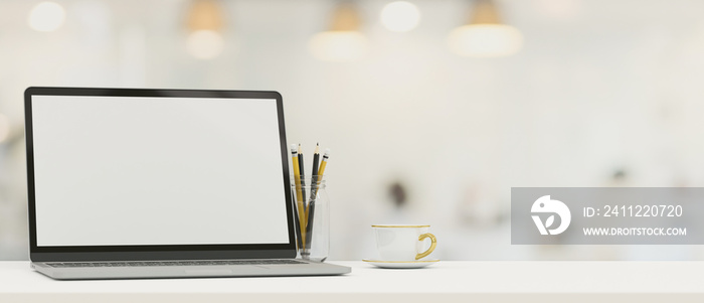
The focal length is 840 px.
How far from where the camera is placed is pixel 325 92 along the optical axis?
1564 mm

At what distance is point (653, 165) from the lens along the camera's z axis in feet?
5.15

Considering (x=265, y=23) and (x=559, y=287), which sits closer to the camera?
(x=559, y=287)

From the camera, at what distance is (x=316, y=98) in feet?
5.12

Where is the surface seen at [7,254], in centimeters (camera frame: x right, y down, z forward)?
(-61, 18, 149)

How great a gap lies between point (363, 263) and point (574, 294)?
1.85ft

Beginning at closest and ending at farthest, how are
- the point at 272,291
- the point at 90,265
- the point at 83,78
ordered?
the point at 272,291
the point at 90,265
the point at 83,78

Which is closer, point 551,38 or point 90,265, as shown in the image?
point 90,265

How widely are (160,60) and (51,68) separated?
0.64 ft

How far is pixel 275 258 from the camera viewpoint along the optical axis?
4.59ft

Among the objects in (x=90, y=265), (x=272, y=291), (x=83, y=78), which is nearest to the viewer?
(x=272, y=291)

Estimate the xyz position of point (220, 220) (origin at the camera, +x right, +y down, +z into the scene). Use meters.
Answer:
(-0.22, 0.12, 1.40)

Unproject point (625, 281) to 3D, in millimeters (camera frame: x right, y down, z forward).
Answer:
(359, 170, 1100)

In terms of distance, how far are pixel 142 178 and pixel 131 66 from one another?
251 millimetres

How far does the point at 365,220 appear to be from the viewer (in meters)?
1.55

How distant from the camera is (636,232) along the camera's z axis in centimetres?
157

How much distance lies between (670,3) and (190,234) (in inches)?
38.8

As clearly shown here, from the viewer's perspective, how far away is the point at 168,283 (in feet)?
3.37

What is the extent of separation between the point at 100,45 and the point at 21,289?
0.68 m

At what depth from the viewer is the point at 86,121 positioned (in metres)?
1.40

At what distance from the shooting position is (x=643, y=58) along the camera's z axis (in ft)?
5.20

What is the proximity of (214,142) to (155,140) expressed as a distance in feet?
0.33

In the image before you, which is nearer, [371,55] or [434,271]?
[434,271]
